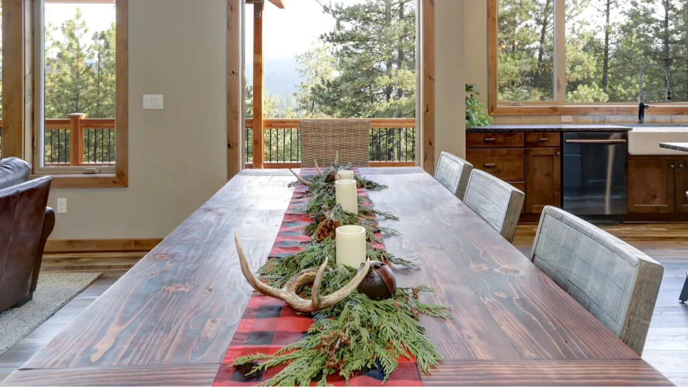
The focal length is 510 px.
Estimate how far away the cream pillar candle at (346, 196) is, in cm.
154.0
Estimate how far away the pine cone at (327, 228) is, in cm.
127.2
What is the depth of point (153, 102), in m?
3.885
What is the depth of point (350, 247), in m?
1.004
